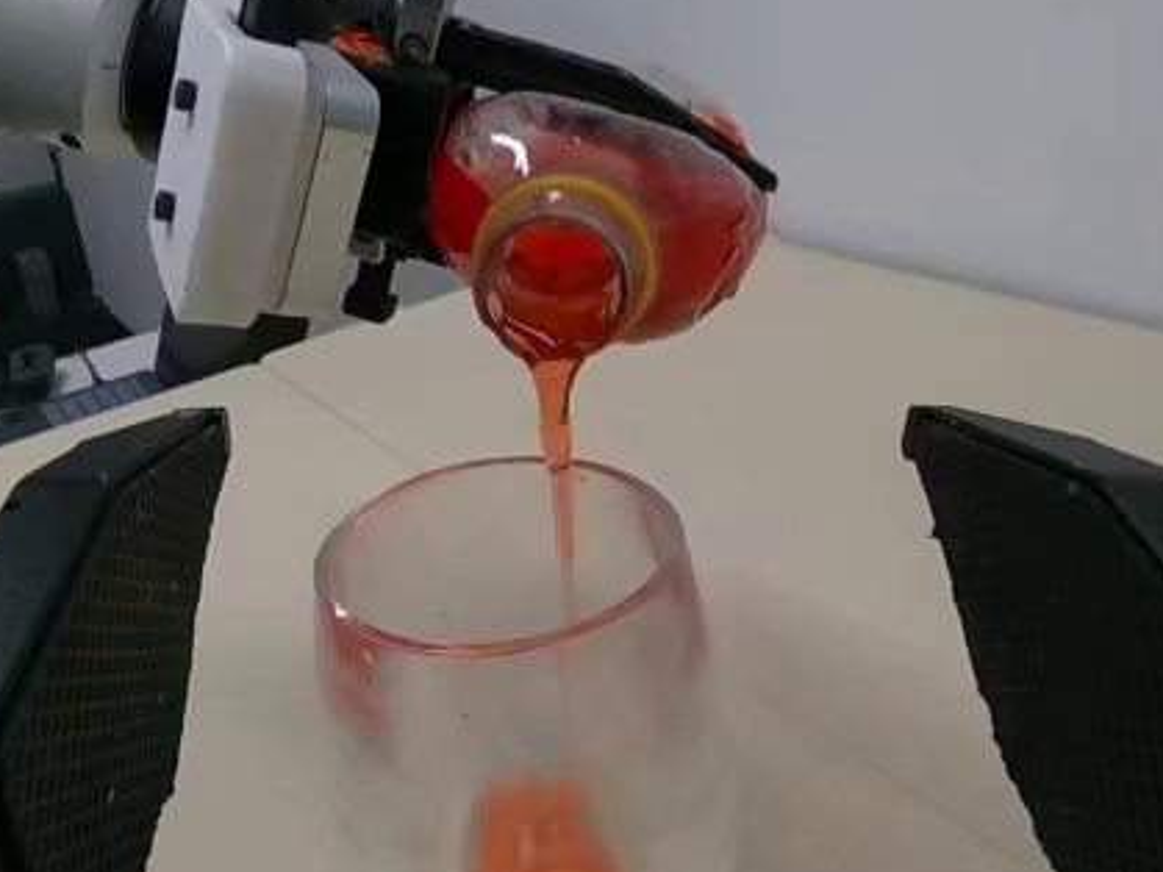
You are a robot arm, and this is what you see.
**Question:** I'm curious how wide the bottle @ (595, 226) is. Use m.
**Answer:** 0.045 meters.

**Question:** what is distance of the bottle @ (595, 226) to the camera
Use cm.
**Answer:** 18.8 centimeters.

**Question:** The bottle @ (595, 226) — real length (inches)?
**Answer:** 2.6 inches.

